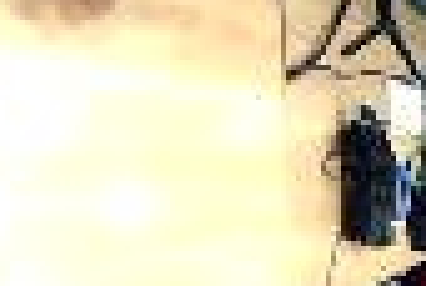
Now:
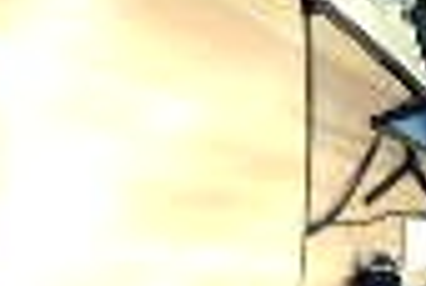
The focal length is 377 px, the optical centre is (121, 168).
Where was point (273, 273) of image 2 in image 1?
[254, 112]
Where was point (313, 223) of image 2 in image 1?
[292, 67]
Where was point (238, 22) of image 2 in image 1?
out of view
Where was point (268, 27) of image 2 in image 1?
out of view
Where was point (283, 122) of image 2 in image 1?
out of view
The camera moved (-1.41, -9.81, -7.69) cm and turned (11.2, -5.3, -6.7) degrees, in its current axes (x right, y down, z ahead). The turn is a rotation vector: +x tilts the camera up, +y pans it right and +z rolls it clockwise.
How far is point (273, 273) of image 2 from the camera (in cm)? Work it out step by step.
Match in image 1: (254, 112)
Lens distortion: too large to triangulate
Depth by eye ~ 44.5 cm
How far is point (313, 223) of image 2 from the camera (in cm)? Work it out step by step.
Match in image 1: (292, 67)
Lens distortion: too large to triangulate
Depth by eye ~ 55.6 cm
